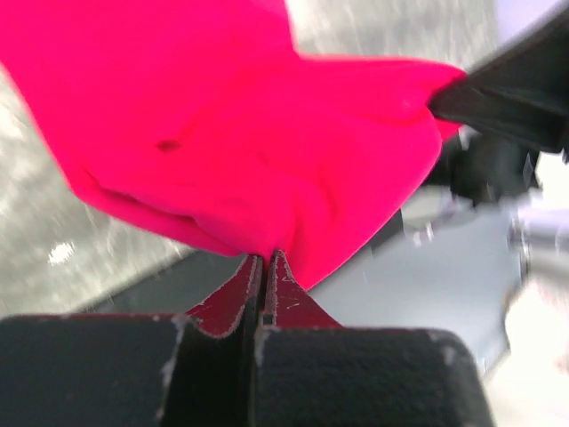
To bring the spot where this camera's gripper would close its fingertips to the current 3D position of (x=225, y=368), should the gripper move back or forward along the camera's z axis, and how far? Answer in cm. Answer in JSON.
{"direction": "back", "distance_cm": 9.9}

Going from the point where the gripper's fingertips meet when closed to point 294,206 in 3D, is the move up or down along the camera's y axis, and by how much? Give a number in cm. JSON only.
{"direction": "up", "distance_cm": 2.2}

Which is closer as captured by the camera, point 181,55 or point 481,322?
point 181,55

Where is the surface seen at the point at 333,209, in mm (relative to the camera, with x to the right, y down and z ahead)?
(27, -3, 185)

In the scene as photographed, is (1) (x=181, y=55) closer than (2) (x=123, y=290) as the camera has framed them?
Yes

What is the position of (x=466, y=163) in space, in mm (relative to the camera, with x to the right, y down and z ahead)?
(198, -57, 373)

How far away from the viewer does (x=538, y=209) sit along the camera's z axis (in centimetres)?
64.7

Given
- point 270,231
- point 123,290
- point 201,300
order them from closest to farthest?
point 270,231, point 123,290, point 201,300

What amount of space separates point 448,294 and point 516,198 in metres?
0.285

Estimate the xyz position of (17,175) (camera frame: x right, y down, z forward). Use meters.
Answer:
(-0.185, -0.028, 0.239)

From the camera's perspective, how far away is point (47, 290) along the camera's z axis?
260mm

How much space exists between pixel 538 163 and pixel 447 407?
393mm

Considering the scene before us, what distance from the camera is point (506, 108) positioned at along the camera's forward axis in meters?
0.197

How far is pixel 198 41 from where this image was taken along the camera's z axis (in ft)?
0.870

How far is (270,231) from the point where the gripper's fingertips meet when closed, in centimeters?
1.8

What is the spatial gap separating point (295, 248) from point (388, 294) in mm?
368

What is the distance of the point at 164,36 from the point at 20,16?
8.8 centimetres

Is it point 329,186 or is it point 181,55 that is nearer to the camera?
point 329,186

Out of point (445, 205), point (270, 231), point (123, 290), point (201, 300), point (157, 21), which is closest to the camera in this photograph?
point (270, 231)

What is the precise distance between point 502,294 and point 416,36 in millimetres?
553

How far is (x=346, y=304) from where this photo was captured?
44.7 centimetres

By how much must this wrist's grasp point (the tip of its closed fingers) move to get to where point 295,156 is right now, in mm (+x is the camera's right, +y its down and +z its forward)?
(13, -52, 53)

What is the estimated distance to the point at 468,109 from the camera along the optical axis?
20.9 centimetres

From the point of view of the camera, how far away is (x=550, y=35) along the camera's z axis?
16.4 centimetres

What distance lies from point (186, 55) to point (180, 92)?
2.8 cm

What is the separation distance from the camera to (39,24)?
0.743ft

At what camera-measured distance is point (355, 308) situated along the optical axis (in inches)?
18.01
